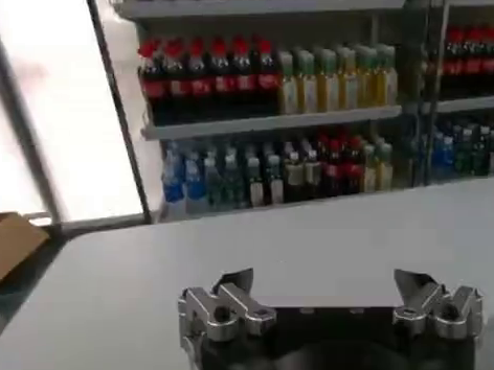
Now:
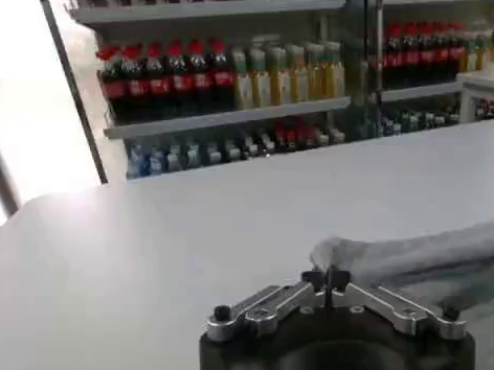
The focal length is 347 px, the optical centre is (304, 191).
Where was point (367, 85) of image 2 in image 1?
[421, 93]
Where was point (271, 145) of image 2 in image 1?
[313, 154]
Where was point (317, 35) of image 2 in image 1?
[368, 36]
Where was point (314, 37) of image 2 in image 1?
[365, 39]
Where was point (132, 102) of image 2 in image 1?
[171, 103]
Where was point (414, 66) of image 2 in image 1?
[475, 75]
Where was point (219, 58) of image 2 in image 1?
[265, 59]
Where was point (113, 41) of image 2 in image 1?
[155, 36]
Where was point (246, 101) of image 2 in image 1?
[290, 107]
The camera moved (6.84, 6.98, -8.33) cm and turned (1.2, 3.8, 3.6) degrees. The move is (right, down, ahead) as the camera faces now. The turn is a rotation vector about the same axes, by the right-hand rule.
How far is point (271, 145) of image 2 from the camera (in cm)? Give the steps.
Same point in image 1: (313, 154)
Lens distortion: small
Without the rotation = (313, 154) rotated by (-1.2, -3.8, -3.6) degrees = (288, 162)
Shift in x = 288 - 271 = 17 px
Pixels from centre = 288 - 304 = -16 px
Depth = (focal length · move right - pixels from centre · move ahead) / shift = (347 · 6.84 - (-16) · (-8.33)) / 17 = (2373.48 - 133.28) / 17 = 2240.2 / 17 = 131.8 cm
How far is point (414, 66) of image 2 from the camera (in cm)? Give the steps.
Same point in image 1: (475, 75)
Lens distortion: small
Without the rotation = (475, 75) rotated by (-1.2, -3.8, -3.6) degrees = (439, 77)
Shift in x = 439 - 414 = 25 px
Pixels from centre = 439 - 304 = 135 px
Depth = (focal length · move right - pixels from centre · move ahead) / shift = (347 · 6.84 - 135 · (-8.33)) / 25 = (2373.48 - (-1124.55)) / 25 = 3498.03 / 25 = 139.9 cm
